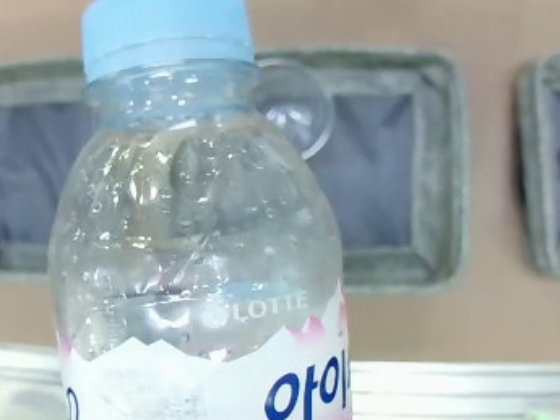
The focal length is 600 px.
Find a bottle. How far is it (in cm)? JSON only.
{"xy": [195, 248], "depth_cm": 10.0}
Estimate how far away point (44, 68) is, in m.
0.59
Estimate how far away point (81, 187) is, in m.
0.11
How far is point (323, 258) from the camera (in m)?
0.11
